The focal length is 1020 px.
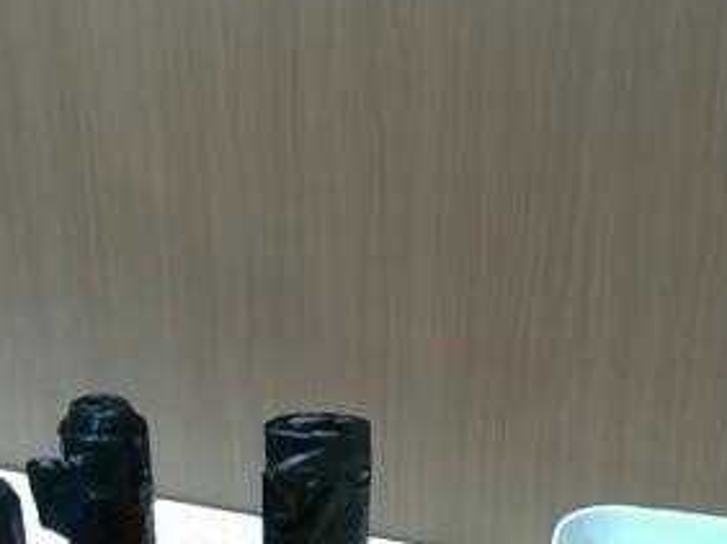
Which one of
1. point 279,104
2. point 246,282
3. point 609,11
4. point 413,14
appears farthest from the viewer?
point 246,282

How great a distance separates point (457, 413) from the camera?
2.013 ft

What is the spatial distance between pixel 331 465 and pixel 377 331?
0.684 ft

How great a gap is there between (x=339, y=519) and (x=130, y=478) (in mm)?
97

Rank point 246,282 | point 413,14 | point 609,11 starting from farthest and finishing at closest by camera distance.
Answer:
point 246,282, point 413,14, point 609,11

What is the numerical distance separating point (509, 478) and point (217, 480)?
200 mm

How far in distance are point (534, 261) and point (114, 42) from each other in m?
0.284

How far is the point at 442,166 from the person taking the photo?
57.5cm

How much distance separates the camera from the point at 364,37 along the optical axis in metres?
0.568

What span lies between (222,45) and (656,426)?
1.095 ft

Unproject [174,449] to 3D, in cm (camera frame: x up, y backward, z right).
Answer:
(-12.1, -68.9, -12.8)

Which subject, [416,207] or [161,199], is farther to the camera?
[161,199]

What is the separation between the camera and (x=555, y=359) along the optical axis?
1.916 ft

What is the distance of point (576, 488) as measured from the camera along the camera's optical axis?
603 millimetres

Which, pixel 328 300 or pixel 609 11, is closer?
pixel 609 11

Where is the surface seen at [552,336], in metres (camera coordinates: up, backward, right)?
(-0.037, -0.581, 0.109)

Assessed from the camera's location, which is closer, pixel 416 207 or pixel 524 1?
pixel 524 1

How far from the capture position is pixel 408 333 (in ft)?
2.001

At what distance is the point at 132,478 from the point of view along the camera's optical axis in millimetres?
446

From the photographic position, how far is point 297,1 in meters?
0.575

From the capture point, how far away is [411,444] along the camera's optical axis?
24.82 inches

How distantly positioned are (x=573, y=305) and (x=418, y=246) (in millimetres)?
95

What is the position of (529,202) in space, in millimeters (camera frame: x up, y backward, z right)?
(39, -564, 92)
